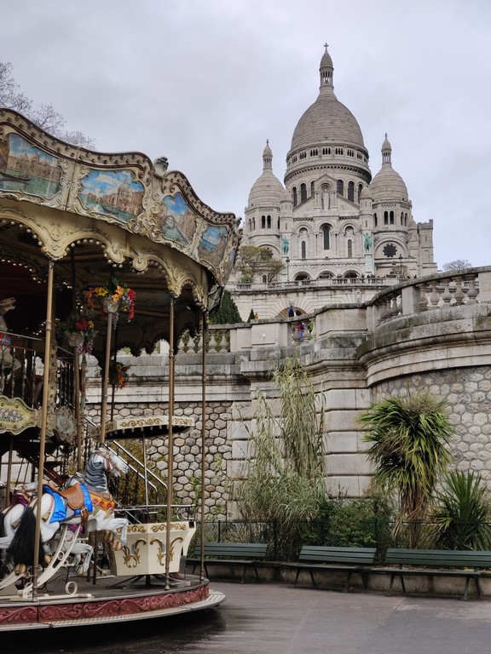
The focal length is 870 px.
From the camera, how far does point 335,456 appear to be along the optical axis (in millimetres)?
17094

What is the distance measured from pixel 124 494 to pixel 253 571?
11.8 feet

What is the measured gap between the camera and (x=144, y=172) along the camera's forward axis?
427 inches

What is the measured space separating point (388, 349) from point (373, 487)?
100 inches

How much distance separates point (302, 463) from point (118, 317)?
4.69m

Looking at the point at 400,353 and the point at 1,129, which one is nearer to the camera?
the point at 1,129

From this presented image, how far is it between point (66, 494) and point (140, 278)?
4.17 metres

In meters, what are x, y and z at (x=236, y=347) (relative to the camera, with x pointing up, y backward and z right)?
(-0.49, -20.53, -0.21)

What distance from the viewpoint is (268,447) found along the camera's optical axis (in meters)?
16.9

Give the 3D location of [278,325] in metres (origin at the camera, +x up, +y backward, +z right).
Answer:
(0.03, -19.62, 0.74)

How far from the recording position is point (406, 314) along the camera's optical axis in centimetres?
1619

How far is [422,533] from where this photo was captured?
14031 millimetres

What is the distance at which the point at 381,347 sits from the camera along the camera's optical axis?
53.3ft

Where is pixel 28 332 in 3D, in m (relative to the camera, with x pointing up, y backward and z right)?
(-0.10, -15.04, -3.75)

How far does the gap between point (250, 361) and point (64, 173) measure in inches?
391

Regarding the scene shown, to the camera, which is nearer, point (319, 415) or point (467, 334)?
point (467, 334)

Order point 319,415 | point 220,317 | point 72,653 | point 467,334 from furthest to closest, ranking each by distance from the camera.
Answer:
point 220,317
point 319,415
point 467,334
point 72,653

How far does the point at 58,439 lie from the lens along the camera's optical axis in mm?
12352

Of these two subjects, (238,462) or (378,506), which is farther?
(238,462)

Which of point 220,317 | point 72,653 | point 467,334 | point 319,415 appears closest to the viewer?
point 72,653

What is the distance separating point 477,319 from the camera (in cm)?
1486

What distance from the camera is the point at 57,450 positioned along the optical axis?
13.9 metres

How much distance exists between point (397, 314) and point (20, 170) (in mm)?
9069
